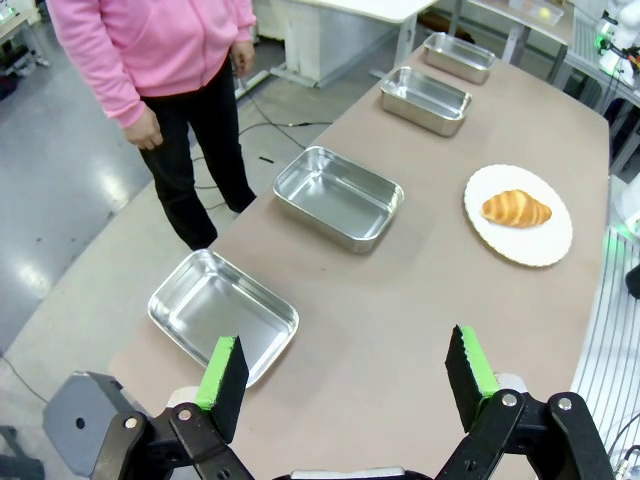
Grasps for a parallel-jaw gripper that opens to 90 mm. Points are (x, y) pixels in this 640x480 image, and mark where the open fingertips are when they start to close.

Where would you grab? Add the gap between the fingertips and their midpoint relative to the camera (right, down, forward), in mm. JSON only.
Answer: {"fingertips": [[372, 223], [397, 237]], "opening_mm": 46, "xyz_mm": [101, -24, 559]}

